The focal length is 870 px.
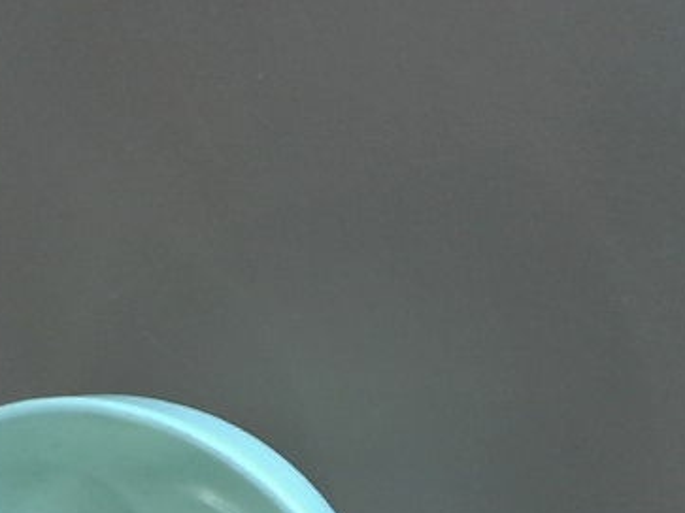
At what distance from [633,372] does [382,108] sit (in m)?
0.088

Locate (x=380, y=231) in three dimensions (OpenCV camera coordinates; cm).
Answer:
(0.9, -0.7, 22.2)

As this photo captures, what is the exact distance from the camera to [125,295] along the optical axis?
9.41 inches

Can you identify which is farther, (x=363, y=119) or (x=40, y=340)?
(x=40, y=340)

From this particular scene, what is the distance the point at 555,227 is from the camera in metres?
0.214

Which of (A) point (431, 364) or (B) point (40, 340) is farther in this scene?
(B) point (40, 340)

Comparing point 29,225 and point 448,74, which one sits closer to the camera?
point 448,74

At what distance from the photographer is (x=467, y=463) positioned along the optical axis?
224 millimetres

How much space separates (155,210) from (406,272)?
0.230 ft

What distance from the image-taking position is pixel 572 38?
8.22 inches

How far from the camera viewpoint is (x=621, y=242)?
8.32 inches

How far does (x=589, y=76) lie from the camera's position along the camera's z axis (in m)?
0.209

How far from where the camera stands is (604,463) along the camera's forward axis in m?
0.217

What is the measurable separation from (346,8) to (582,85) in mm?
60

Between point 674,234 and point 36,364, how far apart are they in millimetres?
173

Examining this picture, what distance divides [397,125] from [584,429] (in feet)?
0.285

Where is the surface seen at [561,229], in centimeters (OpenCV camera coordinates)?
(5.2, -0.7, 21.4)

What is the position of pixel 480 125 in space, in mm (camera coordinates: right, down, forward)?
(33, -32, 215)

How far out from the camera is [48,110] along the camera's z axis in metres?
0.239

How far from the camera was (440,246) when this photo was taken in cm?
22.0

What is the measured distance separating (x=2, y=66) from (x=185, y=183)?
6.5 centimetres
